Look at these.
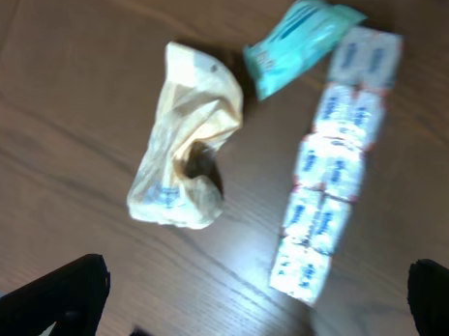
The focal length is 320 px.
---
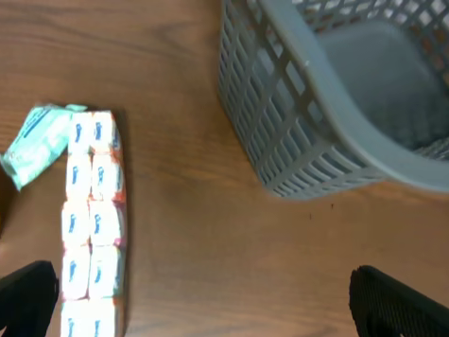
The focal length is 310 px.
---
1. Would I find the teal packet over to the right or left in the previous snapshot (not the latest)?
right
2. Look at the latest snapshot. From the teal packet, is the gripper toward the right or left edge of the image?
right
